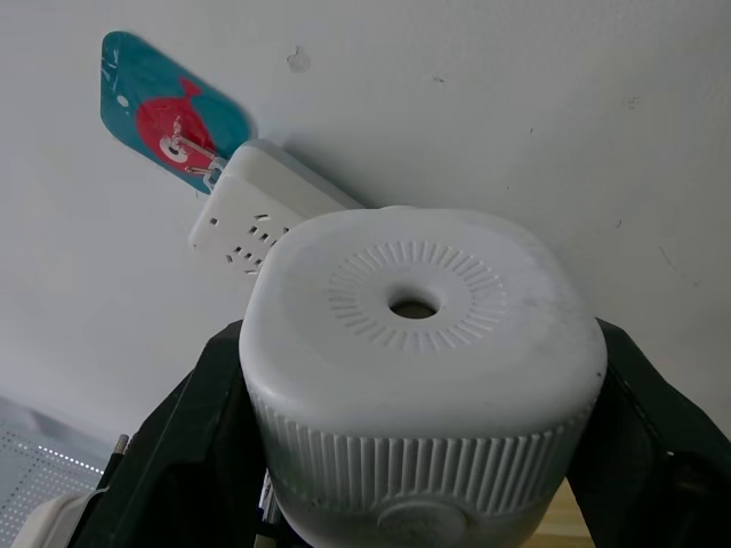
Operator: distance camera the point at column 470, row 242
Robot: 8.4 cm
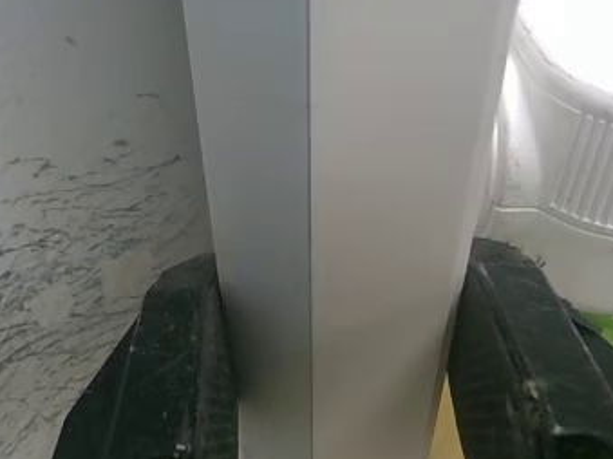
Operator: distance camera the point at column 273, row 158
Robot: 6.7 cm
